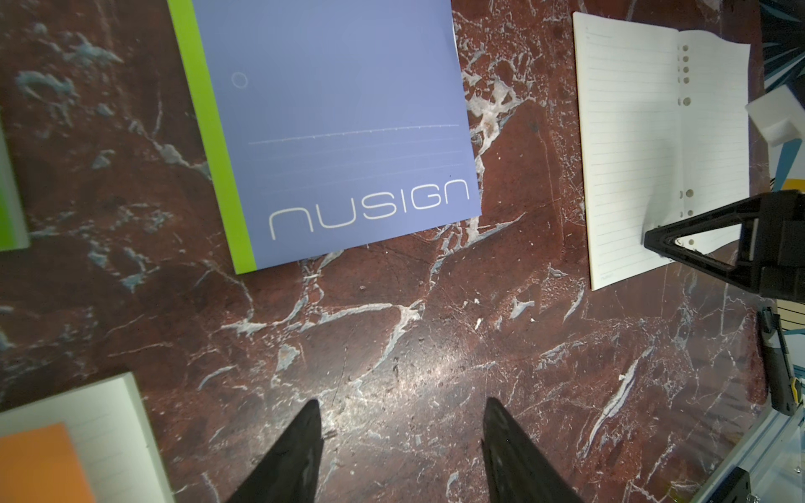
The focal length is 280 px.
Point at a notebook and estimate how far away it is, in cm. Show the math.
Position in the image: (328, 86)
Opposite edges: (202, 137), (461, 77)
Size in the image = √((461 - 202)² + (137 - 77)²) = 266 px
True size ≈ 14.9 cm
Distance = focal length × true size / size in the image = 280 × 14.9 / 266 = 15.7 cm
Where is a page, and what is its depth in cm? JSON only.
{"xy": [624, 53], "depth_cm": 24.7}
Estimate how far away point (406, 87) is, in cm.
16.5
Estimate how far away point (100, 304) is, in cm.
12.1
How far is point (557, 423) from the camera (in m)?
0.23
